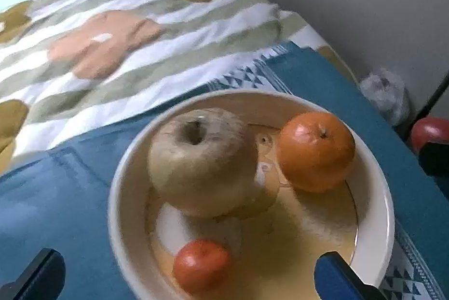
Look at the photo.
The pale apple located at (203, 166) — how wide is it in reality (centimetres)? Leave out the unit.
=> 6.9
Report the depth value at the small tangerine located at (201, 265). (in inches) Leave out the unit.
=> 6.4
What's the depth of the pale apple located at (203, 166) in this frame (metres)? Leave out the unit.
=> 0.169
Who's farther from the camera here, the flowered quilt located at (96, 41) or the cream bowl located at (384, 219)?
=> flowered quilt
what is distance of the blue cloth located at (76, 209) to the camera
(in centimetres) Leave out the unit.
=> 22.8
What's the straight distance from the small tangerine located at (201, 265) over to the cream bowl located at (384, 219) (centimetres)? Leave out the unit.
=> 13.3
